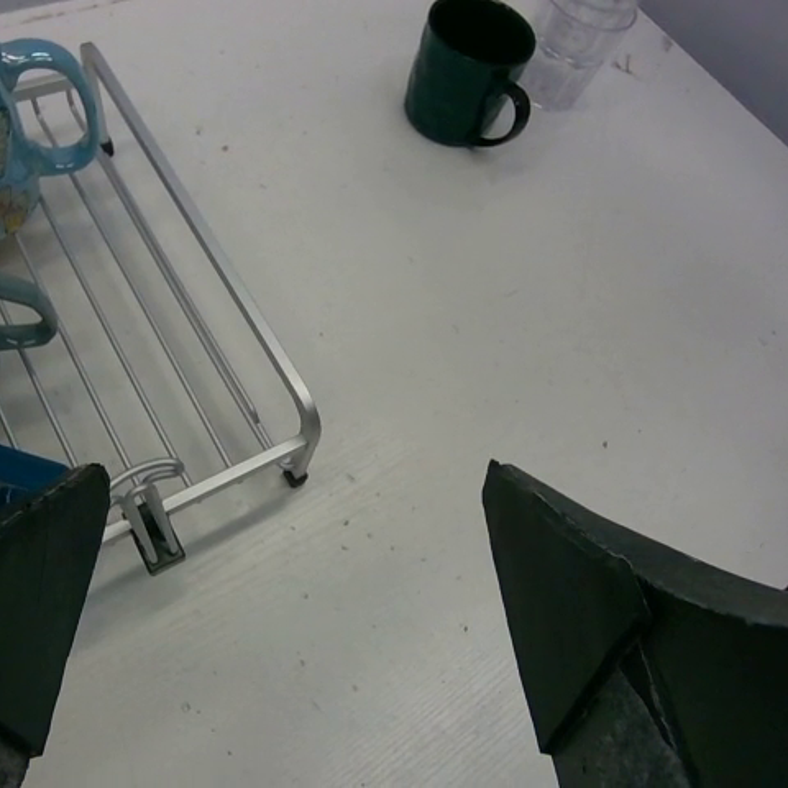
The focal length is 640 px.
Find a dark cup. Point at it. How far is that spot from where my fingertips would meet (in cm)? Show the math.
Where the fingertips would meet: at (290, 505), depth ≈ 14.8 cm
Dark cup: at (452, 66), depth ≈ 48.5 cm
Forward = object depth - fingertip depth = 48.5 - 14.8 = 33.7 cm
Right of the fingertips ≈ 10.5 cm
Down from the fingertips ≈ -27.8 cm
Total distance = √(forward² + right² + down²) = √(33.7² + 10.5² + (-27.8)²) = 44.9 cm
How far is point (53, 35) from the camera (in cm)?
52.7
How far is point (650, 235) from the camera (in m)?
0.545
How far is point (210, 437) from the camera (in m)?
0.399
